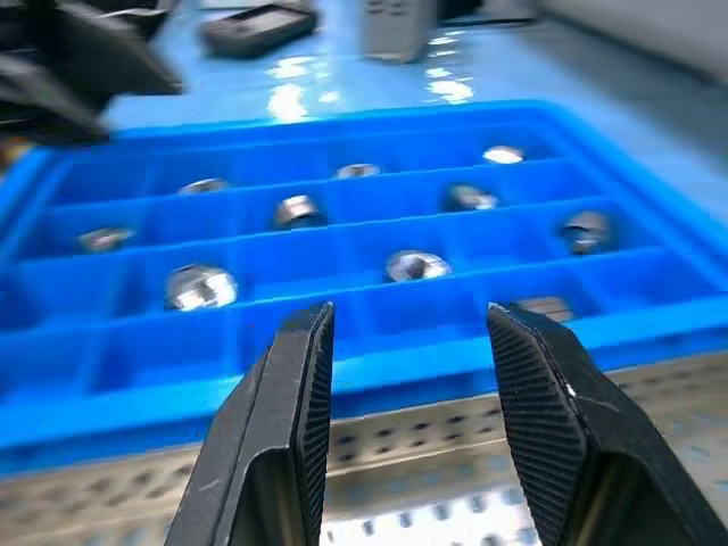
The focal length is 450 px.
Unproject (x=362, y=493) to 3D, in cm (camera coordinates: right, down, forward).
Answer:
(0.1, 8.2, 16.8)

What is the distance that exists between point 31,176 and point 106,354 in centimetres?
13.1

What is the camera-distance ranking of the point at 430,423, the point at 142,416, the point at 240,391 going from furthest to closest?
the point at 430,423 > the point at 142,416 > the point at 240,391

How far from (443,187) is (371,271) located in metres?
0.079

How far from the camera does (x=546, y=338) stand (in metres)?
0.076

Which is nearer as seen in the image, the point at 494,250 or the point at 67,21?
the point at 67,21

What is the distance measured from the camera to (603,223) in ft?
0.797

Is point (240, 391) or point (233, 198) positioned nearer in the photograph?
point (240, 391)

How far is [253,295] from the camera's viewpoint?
0.766 feet

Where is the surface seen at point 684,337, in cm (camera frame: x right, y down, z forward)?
(11.8, 2.2, 16.1)

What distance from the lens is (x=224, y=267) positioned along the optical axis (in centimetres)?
23.1

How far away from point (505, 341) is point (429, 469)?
0.338 feet

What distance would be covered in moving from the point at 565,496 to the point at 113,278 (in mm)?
221

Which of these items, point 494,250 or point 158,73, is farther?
point 494,250

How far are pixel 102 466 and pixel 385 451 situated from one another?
9.6cm

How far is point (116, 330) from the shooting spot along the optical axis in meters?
0.183

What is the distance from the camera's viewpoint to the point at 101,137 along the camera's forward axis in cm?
14.7

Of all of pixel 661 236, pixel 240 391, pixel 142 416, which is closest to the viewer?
pixel 240 391

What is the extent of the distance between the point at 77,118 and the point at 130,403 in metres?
0.093

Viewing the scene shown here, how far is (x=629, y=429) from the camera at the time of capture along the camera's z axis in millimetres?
60

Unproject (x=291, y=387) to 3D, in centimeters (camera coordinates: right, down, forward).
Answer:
(-1.0, 1.7, 6.7)

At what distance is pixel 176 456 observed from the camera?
144 mm

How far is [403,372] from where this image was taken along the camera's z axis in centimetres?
14.5
